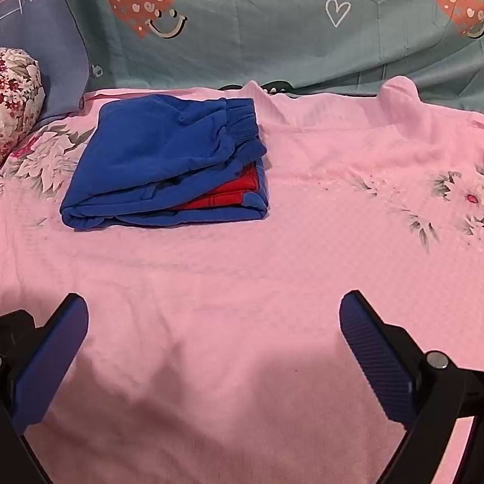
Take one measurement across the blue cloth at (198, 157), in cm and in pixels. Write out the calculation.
Physical size ≈ 18.3 cm
Opposite edges: (77, 164), (264, 154)
Size in the image = √((264 − 77)² + (164 − 154)²) = 187 px
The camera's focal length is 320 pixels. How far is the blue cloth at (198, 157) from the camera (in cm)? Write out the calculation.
Distance = focal length × physical size ÷ size in the image = 320 × 18.3 ÷ 187 = 31.3 cm
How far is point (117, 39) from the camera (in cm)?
54.1
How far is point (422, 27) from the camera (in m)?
0.377
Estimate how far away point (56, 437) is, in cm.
13.1
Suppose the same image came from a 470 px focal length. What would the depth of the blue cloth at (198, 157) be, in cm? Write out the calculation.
Distance = focal length × physical size ÷ size in the image = 470 × 18.3 ÷ 187 = 46.0 cm
